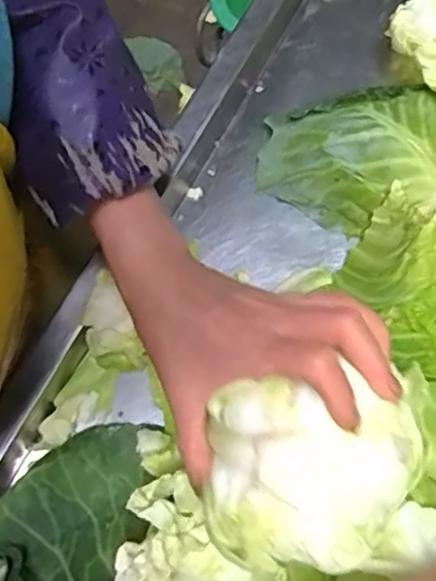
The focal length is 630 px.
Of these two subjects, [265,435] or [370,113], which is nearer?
[265,435]

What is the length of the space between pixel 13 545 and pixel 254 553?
0.583 ft

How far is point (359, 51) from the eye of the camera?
1.615 ft

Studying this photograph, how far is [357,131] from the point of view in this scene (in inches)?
17.48

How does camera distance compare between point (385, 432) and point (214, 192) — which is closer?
point (385, 432)

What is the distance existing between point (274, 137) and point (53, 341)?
0.22m

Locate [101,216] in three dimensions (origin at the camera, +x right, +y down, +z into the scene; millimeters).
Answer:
(-62, -39, 337)

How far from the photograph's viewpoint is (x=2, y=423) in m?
0.41

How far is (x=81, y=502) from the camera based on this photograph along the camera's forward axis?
428mm

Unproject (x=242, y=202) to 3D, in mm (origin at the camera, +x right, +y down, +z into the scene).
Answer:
(18, -67, 471)

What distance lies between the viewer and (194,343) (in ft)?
1.09

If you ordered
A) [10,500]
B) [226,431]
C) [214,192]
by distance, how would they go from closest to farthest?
[226,431], [10,500], [214,192]

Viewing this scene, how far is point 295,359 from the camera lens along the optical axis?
29.9cm

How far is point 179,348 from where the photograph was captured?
1.106ft

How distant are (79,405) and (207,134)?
8.83 inches

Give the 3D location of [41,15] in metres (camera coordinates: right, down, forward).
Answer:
(-0.083, -0.129, 0.295)

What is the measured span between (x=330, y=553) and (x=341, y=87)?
0.34 meters

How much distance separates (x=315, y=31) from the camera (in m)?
0.51

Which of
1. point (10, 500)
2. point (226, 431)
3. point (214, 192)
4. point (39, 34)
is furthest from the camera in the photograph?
point (214, 192)

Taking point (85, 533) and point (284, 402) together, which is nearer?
point (284, 402)

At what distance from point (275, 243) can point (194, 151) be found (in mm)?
98

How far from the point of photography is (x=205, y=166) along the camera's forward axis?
48.4 cm

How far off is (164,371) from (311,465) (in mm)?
92
